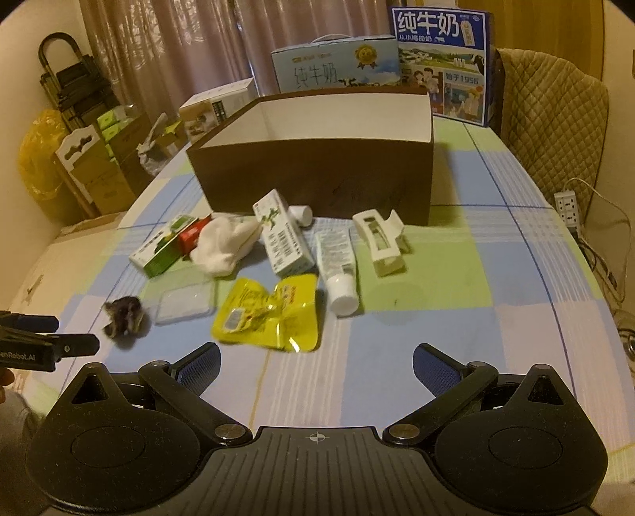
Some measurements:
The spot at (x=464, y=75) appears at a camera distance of 473 millimetres.
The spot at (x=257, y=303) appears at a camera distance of 297 millimetres.
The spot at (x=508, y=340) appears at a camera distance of 235 millimetres.
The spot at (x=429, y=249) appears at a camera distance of 332 millimetres.
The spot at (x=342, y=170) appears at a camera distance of 334 millimetres.
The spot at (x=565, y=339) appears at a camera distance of 215 millimetres.
